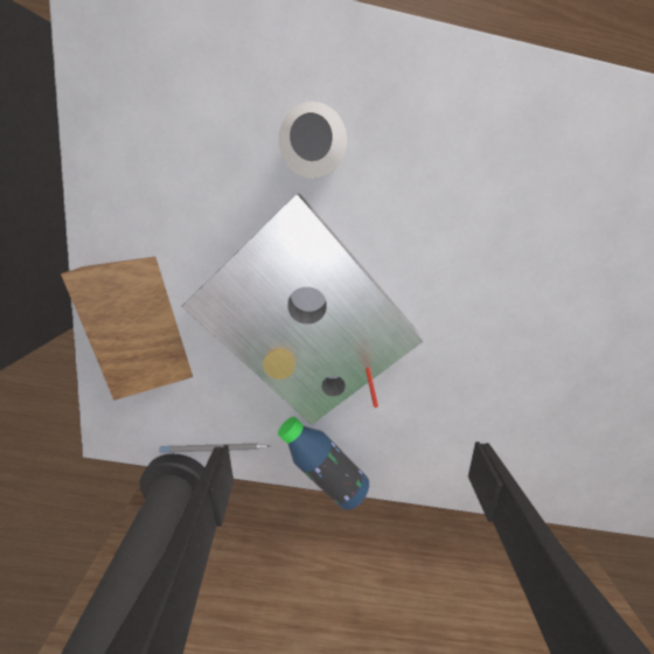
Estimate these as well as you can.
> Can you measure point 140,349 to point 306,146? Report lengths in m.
0.30
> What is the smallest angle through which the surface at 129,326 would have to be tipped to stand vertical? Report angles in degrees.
67
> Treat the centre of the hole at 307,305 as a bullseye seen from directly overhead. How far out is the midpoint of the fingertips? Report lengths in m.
0.04
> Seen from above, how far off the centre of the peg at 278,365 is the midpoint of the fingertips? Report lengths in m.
0.11
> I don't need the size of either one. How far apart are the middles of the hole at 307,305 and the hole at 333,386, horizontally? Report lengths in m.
0.10
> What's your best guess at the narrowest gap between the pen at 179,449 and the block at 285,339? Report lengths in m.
0.08
